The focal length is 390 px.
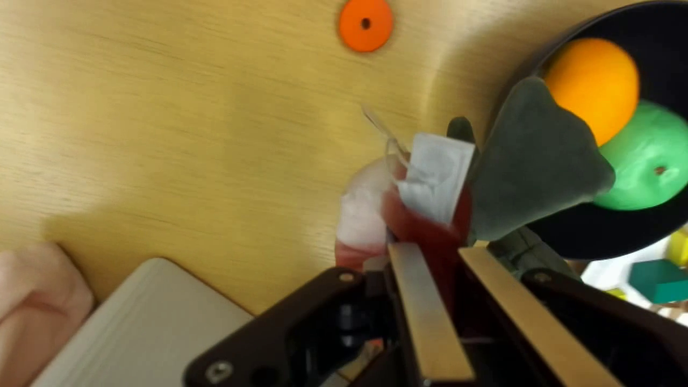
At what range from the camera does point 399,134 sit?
308 mm

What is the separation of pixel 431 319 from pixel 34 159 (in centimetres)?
34.1

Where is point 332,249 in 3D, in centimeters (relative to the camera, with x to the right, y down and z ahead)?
(-1.2, 4.7, 34.7)

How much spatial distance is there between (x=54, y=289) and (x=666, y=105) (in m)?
0.49

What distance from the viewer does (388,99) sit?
297 millimetres

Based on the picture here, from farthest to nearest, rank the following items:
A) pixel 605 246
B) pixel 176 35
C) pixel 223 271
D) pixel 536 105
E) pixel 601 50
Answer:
1. pixel 223 271
2. pixel 605 246
3. pixel 176 35
4. pixel 601 50
5. pixel 536 105

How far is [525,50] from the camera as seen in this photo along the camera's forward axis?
0.944 feet

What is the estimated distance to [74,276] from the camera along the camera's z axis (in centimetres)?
33.2

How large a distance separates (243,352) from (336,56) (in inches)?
9.48

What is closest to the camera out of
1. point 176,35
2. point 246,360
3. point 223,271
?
point 246,360

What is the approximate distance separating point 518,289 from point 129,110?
0.29 metres

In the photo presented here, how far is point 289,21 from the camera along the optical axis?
10.73 inches

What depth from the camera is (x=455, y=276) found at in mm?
127

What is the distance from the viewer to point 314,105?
0.972 ft

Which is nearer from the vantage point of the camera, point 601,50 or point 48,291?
point 601,50

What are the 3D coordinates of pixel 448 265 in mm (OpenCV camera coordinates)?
(34, 23, 131)

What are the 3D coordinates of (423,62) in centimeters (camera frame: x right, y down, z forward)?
(5.7, -9.8, 28.8)

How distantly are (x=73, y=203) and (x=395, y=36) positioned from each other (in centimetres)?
28.5

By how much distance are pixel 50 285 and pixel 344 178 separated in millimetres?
247

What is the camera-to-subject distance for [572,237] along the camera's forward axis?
0.31 metres

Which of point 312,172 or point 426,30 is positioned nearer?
point 426,30

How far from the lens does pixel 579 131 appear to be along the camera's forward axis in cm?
17.4

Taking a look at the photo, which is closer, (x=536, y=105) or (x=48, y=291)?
(x=536, y=105)
